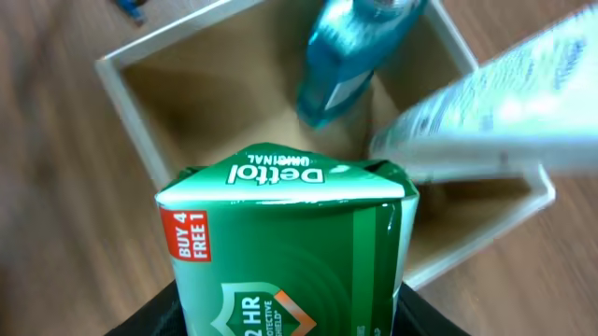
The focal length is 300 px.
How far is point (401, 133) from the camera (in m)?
0.18
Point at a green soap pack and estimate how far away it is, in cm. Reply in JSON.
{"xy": [287, 219], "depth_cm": 5.8}
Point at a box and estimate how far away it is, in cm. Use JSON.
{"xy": [200, 80], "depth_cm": 23.8}
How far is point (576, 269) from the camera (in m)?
0.27
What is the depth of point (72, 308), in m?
0.24
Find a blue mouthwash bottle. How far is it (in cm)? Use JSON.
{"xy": [362, 27], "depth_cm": 14.0}
